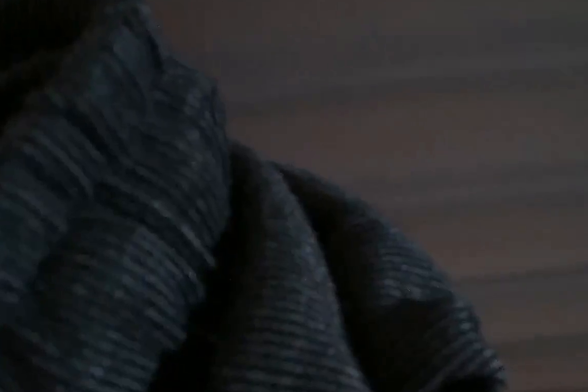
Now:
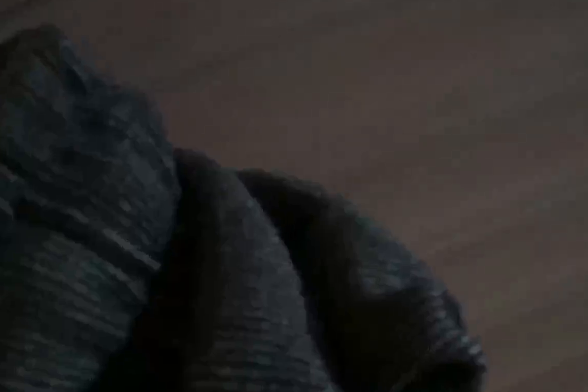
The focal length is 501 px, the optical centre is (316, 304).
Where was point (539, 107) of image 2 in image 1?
out of view
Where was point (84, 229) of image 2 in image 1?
moved
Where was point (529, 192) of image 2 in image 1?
out of view
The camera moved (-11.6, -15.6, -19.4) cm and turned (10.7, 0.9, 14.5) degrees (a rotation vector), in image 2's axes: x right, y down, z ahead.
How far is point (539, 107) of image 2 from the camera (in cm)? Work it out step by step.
Same point in image 1: out of view, so can't triangulate
Depth ≈ 87.0 cm
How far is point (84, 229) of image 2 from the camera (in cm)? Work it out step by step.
Same point in image 1: it moved, so can't triangulate
Depth ≈ 7.4 cm
